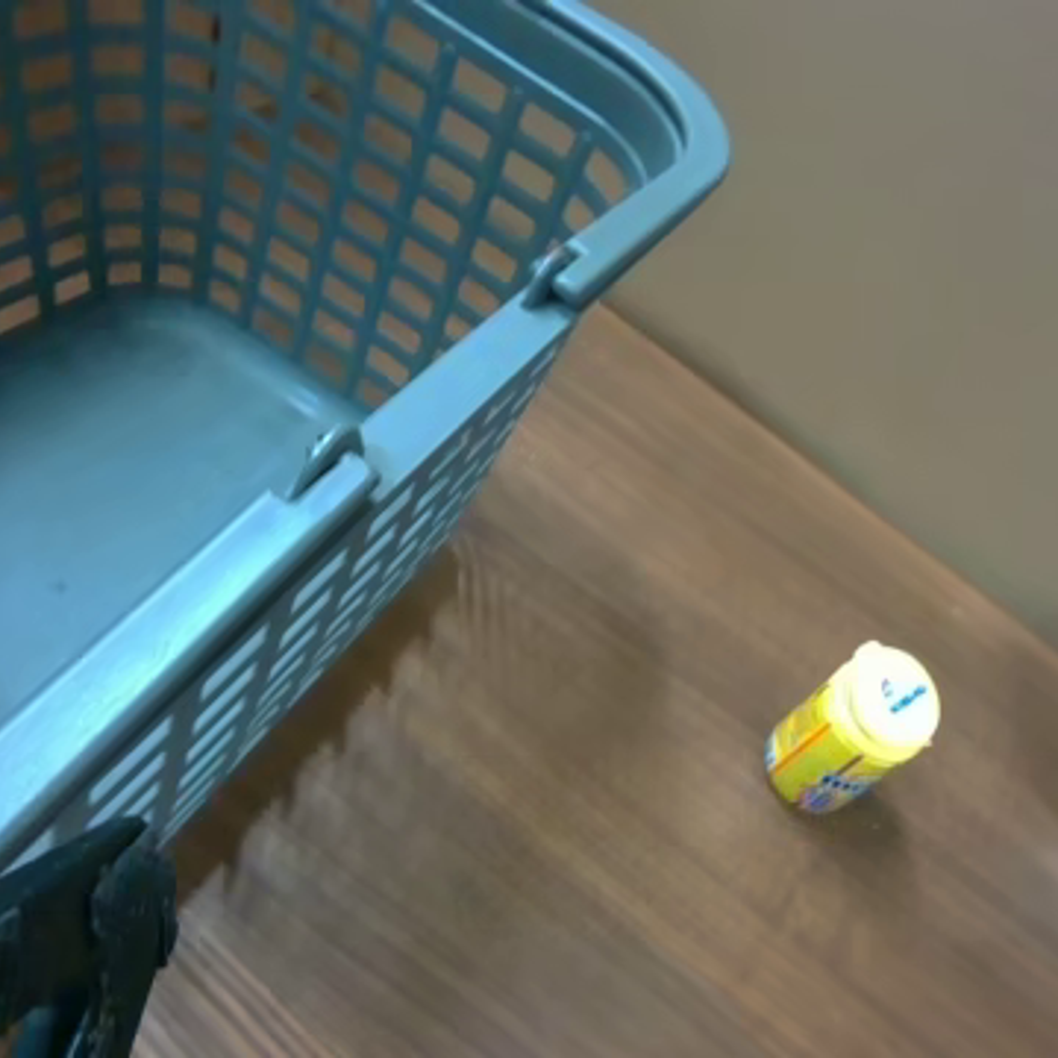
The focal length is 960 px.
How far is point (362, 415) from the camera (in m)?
0.540
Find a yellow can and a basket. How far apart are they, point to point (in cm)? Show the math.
Yellow can: at (865, 721), depth: about 46.7 cm
Basket: at (166, 254), depth: about 51.1 cm
Offset in the image plane: about 44.0 cm
Depth offset = 51.1 - 46.7 = 4.4 cm
Straight-line distance = sqrt(offset in the image plane^2 + depth offset^2) = sqrt(44.0^2 + 4.4^2) = 44.2 cm
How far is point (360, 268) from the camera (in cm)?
49.4
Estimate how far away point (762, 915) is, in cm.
48.2
